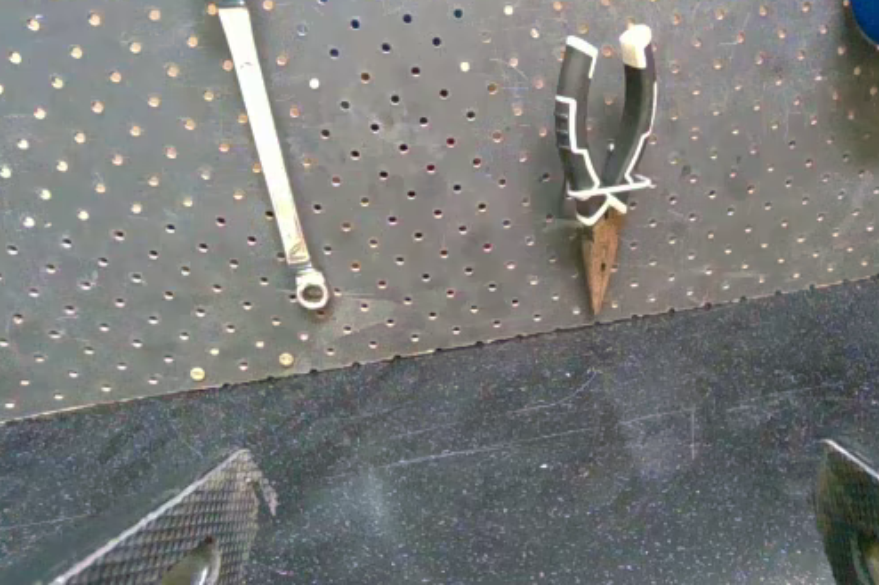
Find the depth of the wrench at (x=267, y=121). Use m. Tell me briefly.
Answer:
Maybe 0.289 m.
In the tool frame, what is the left/right and up/down move toward the wrench at (x=267, y=121)? Use m. Tell me briefly.
Answer:
Roughly 0.141 m left and 0.010 m up.
